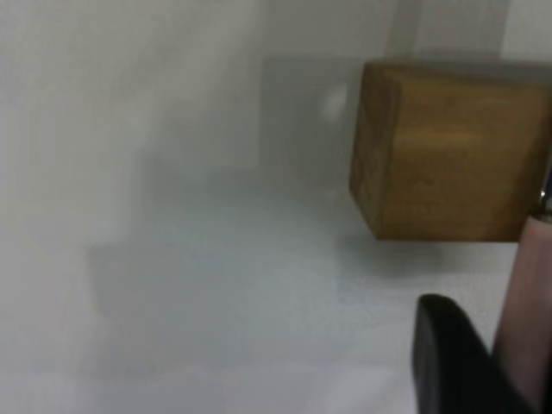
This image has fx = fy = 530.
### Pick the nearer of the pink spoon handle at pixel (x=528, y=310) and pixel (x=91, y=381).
The pink spoon handle at pixel (x=528, y=310) is in front.

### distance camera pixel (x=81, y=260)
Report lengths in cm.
About 13.9 centimetres from the camera.

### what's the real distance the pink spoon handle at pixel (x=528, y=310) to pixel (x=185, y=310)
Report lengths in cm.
My estimate is 8.8 centimetres.

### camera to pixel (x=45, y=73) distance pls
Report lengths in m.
Looks like 0.121 metres.

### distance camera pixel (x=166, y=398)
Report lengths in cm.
That's 15.8 centimetres.

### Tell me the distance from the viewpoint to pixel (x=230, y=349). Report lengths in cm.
About 15.3 centimetres.

